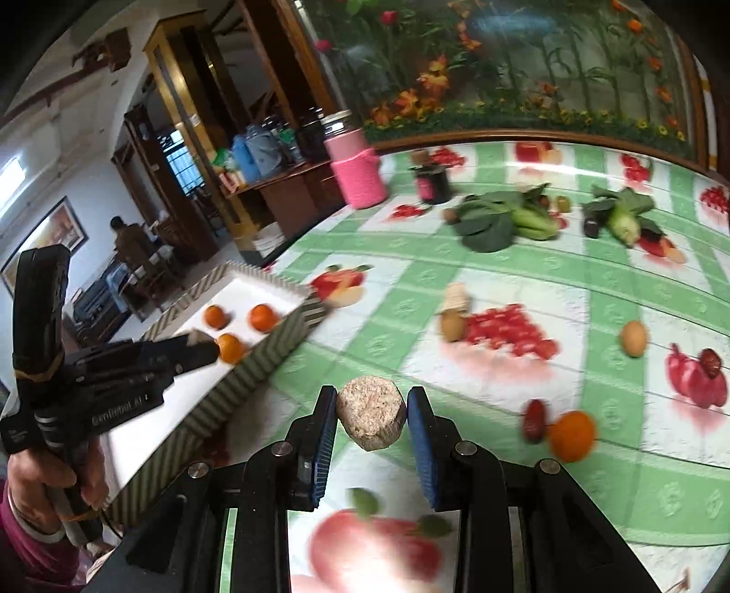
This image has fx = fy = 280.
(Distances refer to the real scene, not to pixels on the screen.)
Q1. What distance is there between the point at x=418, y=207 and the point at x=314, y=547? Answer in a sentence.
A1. That's roughly 45.4 centimetres.

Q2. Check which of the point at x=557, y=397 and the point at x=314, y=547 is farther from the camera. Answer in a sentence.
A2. The point at x=557, y=397 is more distant.

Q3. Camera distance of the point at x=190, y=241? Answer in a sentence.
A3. The depth is 304.9 centimetres.

